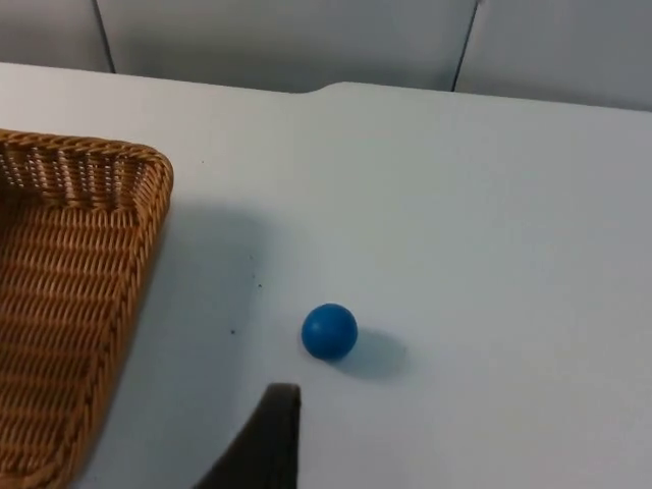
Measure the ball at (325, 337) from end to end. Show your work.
Physical size ≈ 4.4 cm
Edge pixels: (316, 357), (342, 305)
Apparent size = √((342 − 316)² + (357 − 305)²) = 58 px
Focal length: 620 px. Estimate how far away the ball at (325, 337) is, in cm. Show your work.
Distance = focal length × physical size ÷ apparent size = 620 × 4.4 ÷ 58 = 47.0 cm
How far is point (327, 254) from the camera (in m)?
0.55
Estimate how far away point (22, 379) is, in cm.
45.7
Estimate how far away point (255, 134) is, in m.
0.64
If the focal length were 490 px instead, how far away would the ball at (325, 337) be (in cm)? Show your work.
Distance = focal length × physical size ÷ apparent size = 490 × 4.4 ÷ 58 = 37.2 cm
